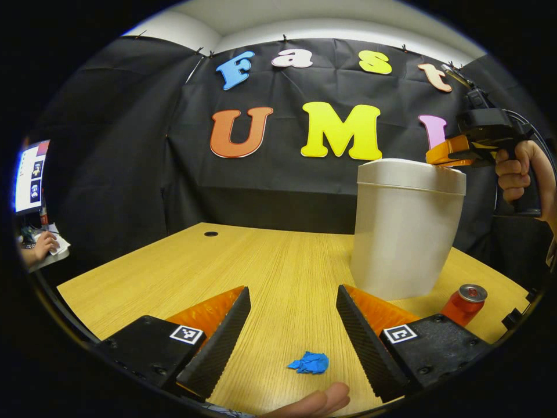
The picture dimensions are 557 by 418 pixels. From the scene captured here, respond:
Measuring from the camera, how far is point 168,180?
0.77 m

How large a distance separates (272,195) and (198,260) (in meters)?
0.40

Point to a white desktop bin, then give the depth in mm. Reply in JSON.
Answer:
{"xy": [405, 232], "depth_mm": 227}

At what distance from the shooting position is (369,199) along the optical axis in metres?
0.29

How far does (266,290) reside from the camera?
30.7 centimetres

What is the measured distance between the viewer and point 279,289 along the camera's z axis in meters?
0.31

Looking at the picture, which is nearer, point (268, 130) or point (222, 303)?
point (222, 303)

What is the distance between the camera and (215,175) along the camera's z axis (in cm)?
74.8

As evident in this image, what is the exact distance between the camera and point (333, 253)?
47.5cm

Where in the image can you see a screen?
[28,177]

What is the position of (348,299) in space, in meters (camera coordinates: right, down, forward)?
(0.049, 0.075, 0.112)

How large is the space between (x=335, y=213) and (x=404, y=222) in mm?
456

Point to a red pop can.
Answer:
(465,302)

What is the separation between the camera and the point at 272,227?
72.3 centimetres

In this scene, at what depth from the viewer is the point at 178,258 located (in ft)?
1.32

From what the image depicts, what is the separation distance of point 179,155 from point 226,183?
319 mm

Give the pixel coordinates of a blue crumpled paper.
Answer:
(309, 363)

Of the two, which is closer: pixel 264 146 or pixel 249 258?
pixel 249 258

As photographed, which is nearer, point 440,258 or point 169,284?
point 440,258

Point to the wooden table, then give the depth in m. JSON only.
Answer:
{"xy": [253, 267], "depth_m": 0.395}

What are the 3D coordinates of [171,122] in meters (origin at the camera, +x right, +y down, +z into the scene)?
(-0.592, -0.529, 0.777)

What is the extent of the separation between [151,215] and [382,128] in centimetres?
113.5
